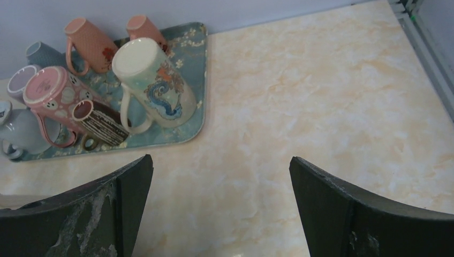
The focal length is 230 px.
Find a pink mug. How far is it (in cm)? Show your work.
Location: (95, 46)
Edge pixels: (90, 22), (92, 68)
Size in pixels = sqrt((92 - 90)^2 + (68 - 22)^2) = 46 px
Physical size: about 10.0 cm
Distance = focal length * physical size / size in pixels = 230 * 10.0 / 46 = 50.0 cm
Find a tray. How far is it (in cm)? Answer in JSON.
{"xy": [184, 36], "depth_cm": 54.2}
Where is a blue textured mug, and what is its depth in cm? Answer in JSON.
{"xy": [43, 56], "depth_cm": 51.9}
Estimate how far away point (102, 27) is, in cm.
54.9
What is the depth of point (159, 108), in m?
0.376
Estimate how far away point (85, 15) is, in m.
0.521
